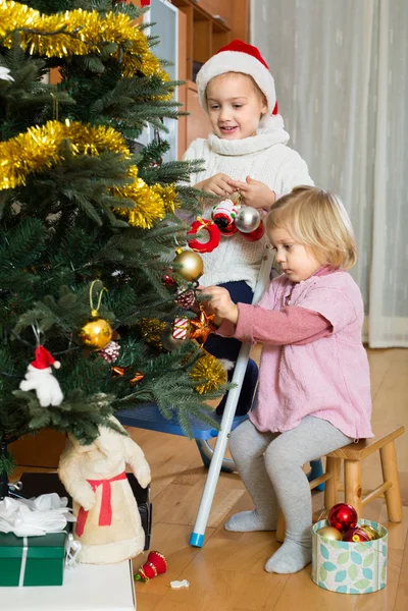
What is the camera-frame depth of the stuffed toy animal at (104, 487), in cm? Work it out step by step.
Edge pixels: (99, 427), (131, 559)
Physical size parallel to the image plane ≈ 28.2 cm
Size in pixels = sqrt((131 - 99)^2 + (559 - 427)^2) = 136 px
Focal length ≈ 1420 px
Distance from the camera = focal length * physical size / size in pixels = 1420 * 28.2 / 136 = 294.4 cm
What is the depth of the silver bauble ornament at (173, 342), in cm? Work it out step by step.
Edge pixels: (162, 331), (178, 348)
Physical size parallel to the image plane ≈ 5.2 cm
Size in pixels = sqrt((178 - 162)^2 + (348 - 331)^2) = 23 px
Distance from the camera = focal length * physical size / size in pixels = 1420 * 5.2 / 23 = 321.0 cm
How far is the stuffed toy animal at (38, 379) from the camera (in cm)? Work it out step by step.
Edge pixels: (41, 345), (41, 406)
Physical size parallel to the image plane ≈ 11.6 cm
Size in pixels = 406 - 345 = 61 px
Distance from the camera = focal length * physical size / size in pixels = 1420 * 11.6 / 61 = 270.0 cm
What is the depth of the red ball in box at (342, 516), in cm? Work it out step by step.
Edge pixels: (327, 518), (357, 518)
Physical size parallel to the image plane ≈ 6.7 cm
Size in pixels = 357 - 327 = 30 px
Distance from the camera = focal length * physical size / size in pixels = 1420 * 6.7 / 30 = 317.1 cm
